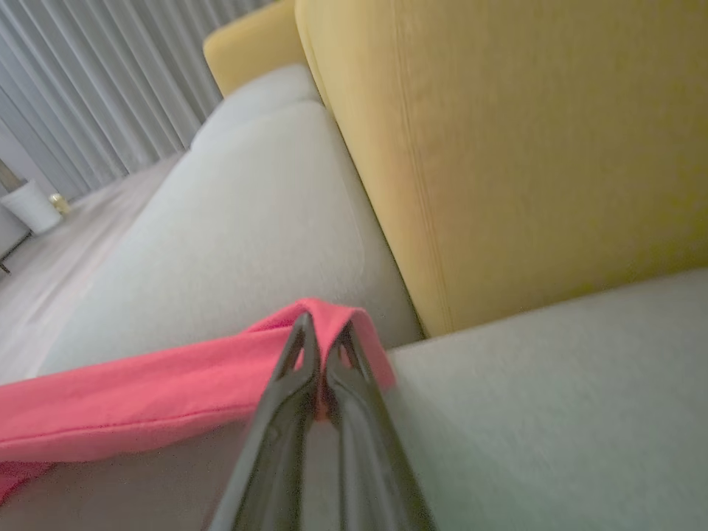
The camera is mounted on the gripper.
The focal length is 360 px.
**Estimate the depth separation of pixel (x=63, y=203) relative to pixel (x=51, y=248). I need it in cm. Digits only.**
70.1

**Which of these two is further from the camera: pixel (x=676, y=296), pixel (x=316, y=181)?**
pixel (x=316, y=181)

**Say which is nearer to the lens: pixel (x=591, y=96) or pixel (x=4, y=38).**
pixel (x=591, y=96)

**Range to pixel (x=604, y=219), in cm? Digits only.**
32.2

